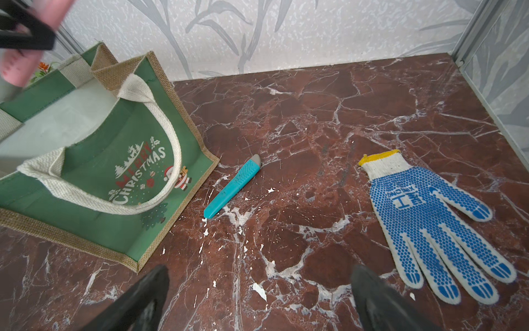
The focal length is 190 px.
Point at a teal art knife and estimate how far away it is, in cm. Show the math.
Position in the image: (250, 168)
Edge pixels: (204, 215), (260, 159)
Apparent size = √((260 - 204)² + (215 - 159)²) = 79 px
Physical size ≈ 15.3 cm
Distance = focal length · physical size / apparent size = 190 · 15.3 / 79 = 36.8 cm
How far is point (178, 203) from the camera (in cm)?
38.3
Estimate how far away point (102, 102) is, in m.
0.339
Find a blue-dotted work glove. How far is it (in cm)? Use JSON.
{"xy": [432, 242], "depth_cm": 26.5}
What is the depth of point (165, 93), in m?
0.298
